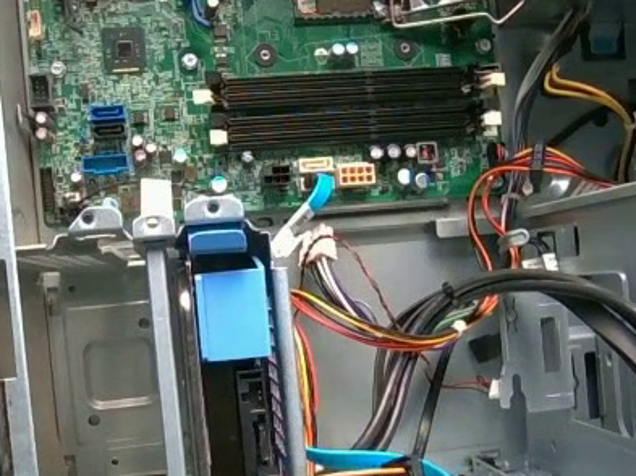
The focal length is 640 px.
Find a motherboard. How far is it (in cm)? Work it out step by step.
Pixel: (214, 52)
Opposite edges: (29, 63), (491, 37)
Apparent size = √((491 - 29)² + (63 - 37)²) = 463 px
Actual size ≈ 24.9 cm
Depth = focal length · actual size / apparent size = 640 · 24.9 / 463 = 34.4 cm
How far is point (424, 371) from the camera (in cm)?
36.4
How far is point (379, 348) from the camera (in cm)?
31.1
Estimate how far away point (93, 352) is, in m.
0.347
